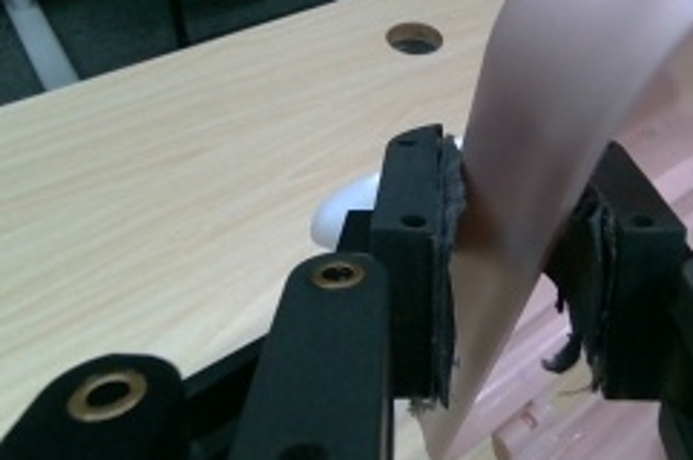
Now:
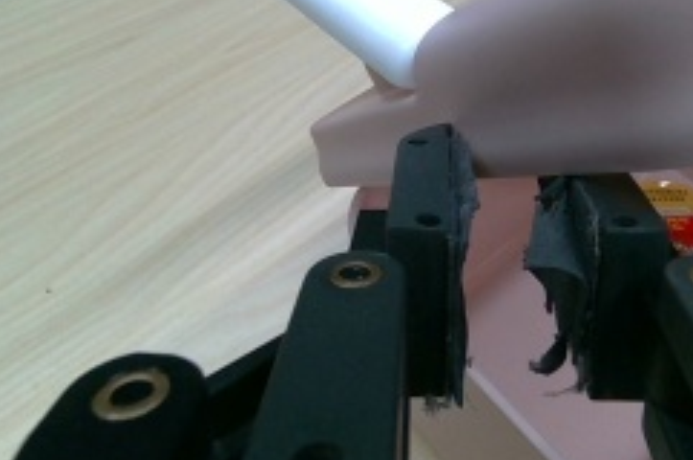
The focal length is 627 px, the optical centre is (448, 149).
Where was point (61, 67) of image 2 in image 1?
[124, 176]
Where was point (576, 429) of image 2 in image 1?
out of view
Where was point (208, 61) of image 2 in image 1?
[272, 187]
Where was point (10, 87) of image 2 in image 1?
[70, 193]
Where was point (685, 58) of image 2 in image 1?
moved
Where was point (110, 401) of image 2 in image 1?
on the gripper
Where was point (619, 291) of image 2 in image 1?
on the gripper
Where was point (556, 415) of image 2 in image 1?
out of view
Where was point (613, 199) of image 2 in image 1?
on the gripper
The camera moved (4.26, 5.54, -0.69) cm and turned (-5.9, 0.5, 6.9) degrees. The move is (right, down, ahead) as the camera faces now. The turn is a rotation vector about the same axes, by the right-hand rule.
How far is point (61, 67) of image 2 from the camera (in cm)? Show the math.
Match in image 1: (124, 176)
Lens distortion: small
Corrected for the turn = (124, 176) rotated by (5.9, -0.5, -6.9) degrees = (120, 151)
Disparity in y = 151 - 67 = 84 px
Pixels from centre = 151 - 149 = 2 px
Depth = (focal length × move down - pixels from centre × move ahead) / disparity = (627 × 5.54 - 2 × (-0.69)) / 84 = (3473.58 - (-1.38)) / 84 = 3474.96 / 84 = 41.4 cm
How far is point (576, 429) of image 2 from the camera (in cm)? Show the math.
Match in image 1: out of view, so can't triangulate
Depth by eye ≈ 26.9 cm
